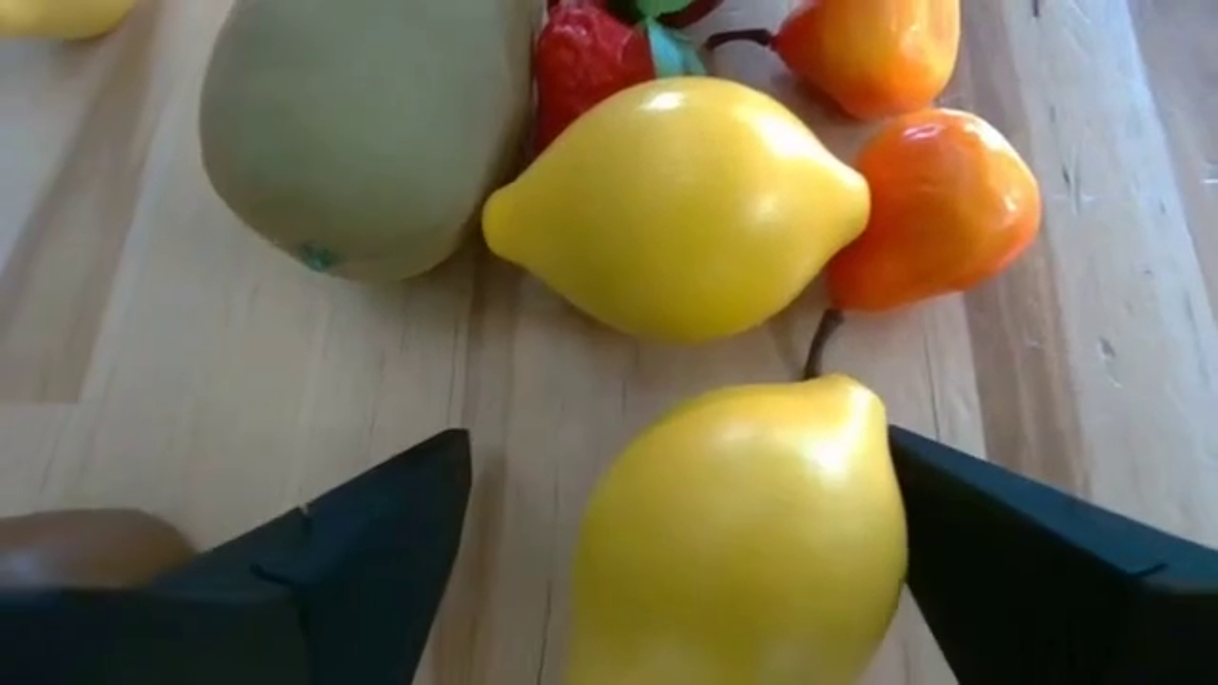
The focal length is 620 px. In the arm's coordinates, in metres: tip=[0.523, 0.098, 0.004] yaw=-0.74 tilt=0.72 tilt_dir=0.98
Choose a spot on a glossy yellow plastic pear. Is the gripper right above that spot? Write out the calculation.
Glossy yellow plastic pear: pixel (743, 524)
Spot straight below the gripper: (680, 445)
Offset right in the picture ≈ 0.008 m
Offset up in the picture ≈ -0.016 m
Picture right, in the arm's axes = (cos(yaw), sin(yaw)) = (cos(-0.74), sin(-0.74)) = (0.738, -0.674)
Picture up, in the arm's axes = (-sin(yaw), cos(yaw)) = (0.674, 0.738)
Move = offset right × picture right + offset up × picture up = 0.008 × (0.738, -0.674) + (-0.016) × (0.674, 0.738) = (-0.005, -0.017) m
New position = tip + move = (0.523, 0.098) + (-0.005, -0.017) = (0.518, 0.081) m
Length of the move = √((-0.005)² + (-0.017)²) = 0.018 m
Lined up (within 0.02 m)? 0.018 < 0.02, so yes
